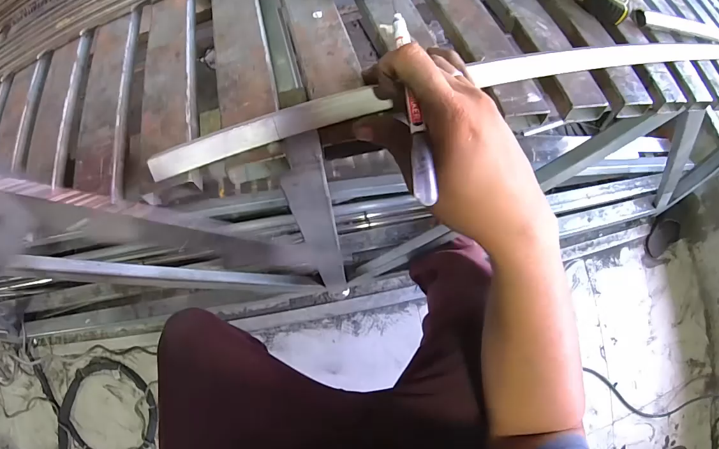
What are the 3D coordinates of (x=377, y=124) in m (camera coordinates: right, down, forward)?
(0.014, -0.070, 0.274)

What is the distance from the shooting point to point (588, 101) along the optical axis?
312 millimetres

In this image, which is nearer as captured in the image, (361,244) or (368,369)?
(361,244)

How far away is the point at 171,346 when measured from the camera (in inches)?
23.59

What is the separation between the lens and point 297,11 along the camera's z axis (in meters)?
0.34

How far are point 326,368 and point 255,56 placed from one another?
922mm

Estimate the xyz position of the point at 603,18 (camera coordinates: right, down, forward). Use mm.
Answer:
(302, -240, 350)

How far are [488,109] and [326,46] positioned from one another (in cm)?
16.5

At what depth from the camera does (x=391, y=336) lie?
43.27 inches

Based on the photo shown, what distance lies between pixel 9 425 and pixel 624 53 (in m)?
2.00

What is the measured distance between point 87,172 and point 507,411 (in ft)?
1.45

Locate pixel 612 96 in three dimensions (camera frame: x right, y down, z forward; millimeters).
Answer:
(266, -131, 326)

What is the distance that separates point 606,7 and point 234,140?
17.13 inches

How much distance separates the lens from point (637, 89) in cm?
32.0

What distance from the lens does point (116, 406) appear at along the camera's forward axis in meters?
0.97

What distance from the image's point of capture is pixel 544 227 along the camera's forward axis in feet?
0.85

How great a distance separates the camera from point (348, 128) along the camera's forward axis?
28.1 cm

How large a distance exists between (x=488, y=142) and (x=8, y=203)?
253 mm

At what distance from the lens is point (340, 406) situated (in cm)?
47.7
